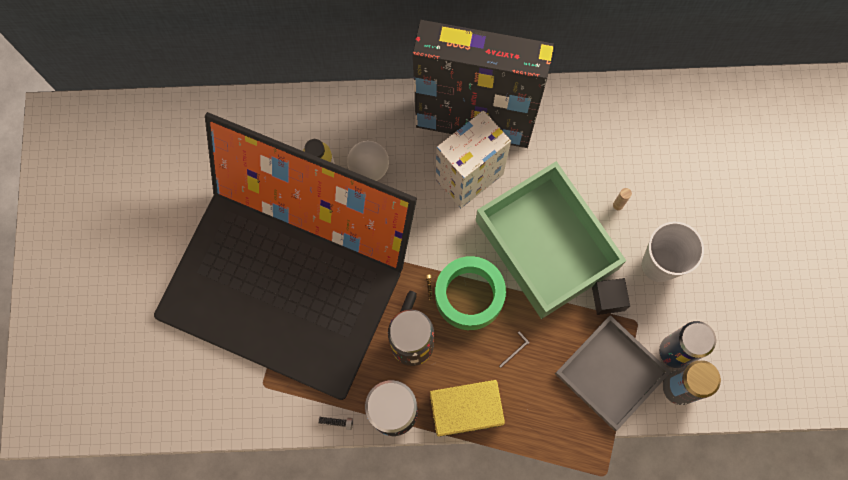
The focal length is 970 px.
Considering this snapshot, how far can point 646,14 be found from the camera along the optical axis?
5.176 ft

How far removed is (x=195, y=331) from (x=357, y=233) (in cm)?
29.8

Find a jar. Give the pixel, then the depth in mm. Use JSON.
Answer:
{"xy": [411, 337], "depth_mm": 1376}

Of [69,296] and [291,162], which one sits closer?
[291,162]

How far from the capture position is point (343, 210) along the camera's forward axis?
57.17 inches

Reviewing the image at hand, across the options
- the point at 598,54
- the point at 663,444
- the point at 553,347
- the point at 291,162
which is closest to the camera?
the point at 291,162

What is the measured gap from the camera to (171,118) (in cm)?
161.3

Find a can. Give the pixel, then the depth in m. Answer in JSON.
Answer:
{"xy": [391, 408], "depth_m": 1.383}

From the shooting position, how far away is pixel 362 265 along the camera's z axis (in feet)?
5.039

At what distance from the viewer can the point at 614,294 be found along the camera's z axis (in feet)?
4.880

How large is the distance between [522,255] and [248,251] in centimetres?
43.7

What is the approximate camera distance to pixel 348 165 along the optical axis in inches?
60.81

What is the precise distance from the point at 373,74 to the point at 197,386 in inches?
25.44

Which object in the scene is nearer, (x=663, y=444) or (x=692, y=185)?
(x=692, y=185)

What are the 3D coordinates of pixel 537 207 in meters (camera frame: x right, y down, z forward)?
(0.183, -0.053, 1.566)

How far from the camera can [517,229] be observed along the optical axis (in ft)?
5.109

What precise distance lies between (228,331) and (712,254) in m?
0.776

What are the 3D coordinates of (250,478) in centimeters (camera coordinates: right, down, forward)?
(-41.1, 56.5, 229.4)

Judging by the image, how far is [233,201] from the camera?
5.118 ft
